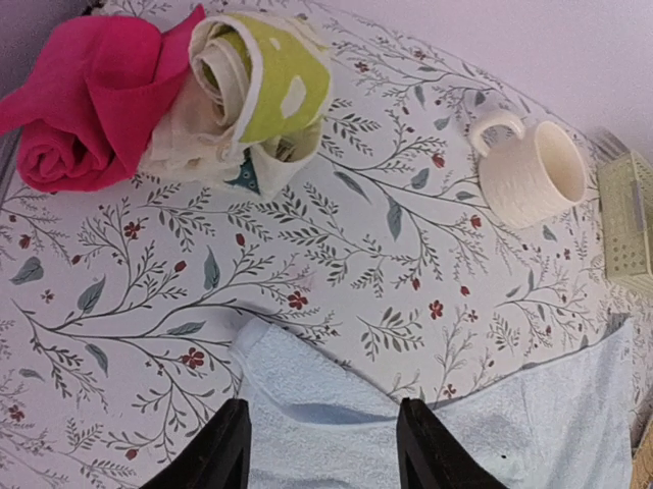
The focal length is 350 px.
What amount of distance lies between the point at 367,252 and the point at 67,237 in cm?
24.5

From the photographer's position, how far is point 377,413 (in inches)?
10.23

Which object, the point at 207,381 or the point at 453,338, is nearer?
the point at 207,381

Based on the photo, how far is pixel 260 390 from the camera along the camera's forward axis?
9.39 inches

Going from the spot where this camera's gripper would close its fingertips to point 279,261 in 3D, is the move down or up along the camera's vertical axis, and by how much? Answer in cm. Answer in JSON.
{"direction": "up", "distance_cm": 3.5}

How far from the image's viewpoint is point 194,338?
0.768 ft

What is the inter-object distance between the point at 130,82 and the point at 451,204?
0.30 meters

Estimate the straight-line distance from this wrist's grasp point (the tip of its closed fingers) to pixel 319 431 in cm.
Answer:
18.0

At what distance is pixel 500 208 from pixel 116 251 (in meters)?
0.36

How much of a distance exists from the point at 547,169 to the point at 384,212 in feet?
0.67

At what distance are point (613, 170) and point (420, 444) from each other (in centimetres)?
57.4

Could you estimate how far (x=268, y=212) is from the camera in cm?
27.1

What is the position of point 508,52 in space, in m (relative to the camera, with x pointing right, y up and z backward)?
(0.239, 0.242, -0.361)

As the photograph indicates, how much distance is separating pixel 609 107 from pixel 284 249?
53.4cm

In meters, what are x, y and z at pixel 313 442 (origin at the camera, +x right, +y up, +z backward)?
(-0.008, -0.159, -0.241)

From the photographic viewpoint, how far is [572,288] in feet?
1.21

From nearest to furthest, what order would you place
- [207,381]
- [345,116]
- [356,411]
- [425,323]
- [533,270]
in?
1. [207,381]
2. [356,411]
3. [425,323]
4. [345,116]
5. [533,270]

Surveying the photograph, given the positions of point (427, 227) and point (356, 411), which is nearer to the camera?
point (356, 411)

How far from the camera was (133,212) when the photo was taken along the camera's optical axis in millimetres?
238

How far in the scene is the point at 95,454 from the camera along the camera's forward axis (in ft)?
0.62

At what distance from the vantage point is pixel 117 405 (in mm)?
204

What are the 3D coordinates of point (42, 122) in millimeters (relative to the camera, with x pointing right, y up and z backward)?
(-180, 75, -163)

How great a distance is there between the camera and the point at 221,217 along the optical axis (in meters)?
0.26

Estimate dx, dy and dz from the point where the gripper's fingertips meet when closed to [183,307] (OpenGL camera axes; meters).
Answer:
(-0.102, 0.003, -0.143)

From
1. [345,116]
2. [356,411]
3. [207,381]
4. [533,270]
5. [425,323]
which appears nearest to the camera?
[207,381]

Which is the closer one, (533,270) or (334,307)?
(334,307)

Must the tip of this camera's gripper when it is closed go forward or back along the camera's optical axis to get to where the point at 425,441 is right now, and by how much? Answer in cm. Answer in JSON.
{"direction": "back", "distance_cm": 2.0}
